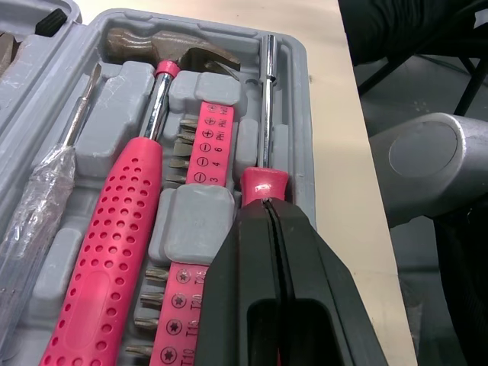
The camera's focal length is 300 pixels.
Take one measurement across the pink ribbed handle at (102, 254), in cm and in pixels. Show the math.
True size ≈ 2.0 cm
Opposite edges: (81, 247), (139, 267)
Size in pixels = √((139 − 81)² + (267 − 247)²) = 61 px
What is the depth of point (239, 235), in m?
0.07
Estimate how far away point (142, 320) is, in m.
0.09
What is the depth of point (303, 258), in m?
0.06
